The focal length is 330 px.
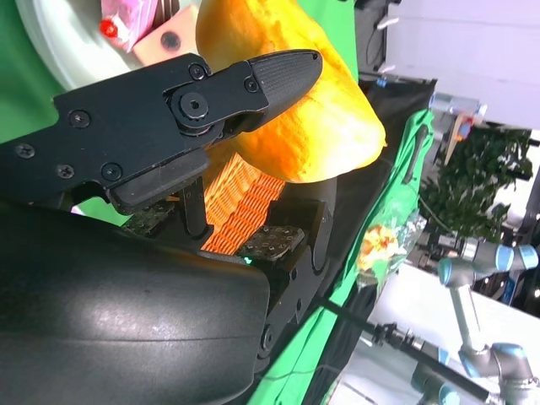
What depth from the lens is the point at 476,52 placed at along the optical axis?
6.793 ft

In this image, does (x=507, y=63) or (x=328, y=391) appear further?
(x=507, y=63)

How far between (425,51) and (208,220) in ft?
7.91

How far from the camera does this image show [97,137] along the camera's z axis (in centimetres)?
6.5

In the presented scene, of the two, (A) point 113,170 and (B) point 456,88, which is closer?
(A) point 113,170

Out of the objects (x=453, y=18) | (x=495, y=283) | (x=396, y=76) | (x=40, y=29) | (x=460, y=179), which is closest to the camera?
(x=40, y=29)

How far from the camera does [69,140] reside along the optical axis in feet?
0.21

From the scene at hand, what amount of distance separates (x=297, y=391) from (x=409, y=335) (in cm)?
59.1

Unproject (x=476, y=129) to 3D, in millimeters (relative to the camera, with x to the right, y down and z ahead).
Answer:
(2492, -887, 4010)

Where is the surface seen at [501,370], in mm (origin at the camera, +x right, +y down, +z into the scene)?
(889, 663, 1269)

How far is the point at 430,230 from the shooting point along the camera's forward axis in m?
1.06

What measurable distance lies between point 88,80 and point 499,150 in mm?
4569

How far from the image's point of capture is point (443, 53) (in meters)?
2.22

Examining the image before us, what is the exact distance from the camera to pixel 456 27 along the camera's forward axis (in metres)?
2.01

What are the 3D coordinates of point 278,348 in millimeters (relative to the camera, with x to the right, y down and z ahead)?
(11, 355, 791)

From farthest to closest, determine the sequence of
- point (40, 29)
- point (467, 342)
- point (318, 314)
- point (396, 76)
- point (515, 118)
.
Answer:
point (515, 118)
point (467, 342)
point (396, 76)
point (318, 314)
point (40, 29)

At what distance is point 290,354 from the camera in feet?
2.61

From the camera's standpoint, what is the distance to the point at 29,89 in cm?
25.7

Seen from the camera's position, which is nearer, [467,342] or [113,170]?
[113,170]

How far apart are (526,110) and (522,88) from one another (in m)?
0.18

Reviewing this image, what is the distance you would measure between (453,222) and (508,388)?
280.8 cm

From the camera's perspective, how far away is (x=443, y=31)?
2.09m

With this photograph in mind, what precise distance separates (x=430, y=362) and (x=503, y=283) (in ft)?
16.50
